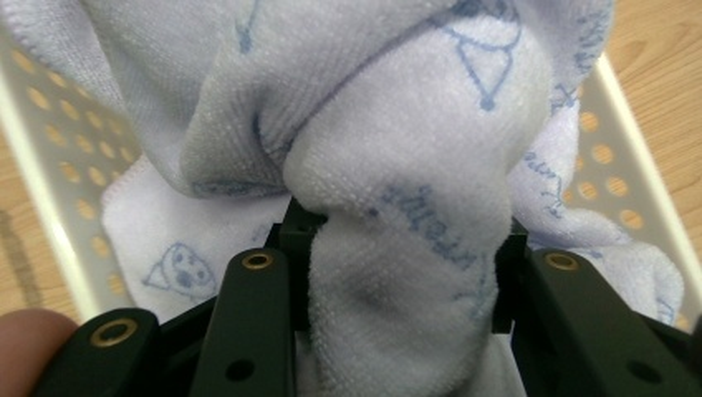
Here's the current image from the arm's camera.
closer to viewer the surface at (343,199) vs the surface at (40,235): the surface at (343,199)
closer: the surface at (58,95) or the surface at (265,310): the surface at (265,310)
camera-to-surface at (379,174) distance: 6.6 centimeters
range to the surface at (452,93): 6.4 centimeters
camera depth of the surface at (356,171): 6.7 centimeters
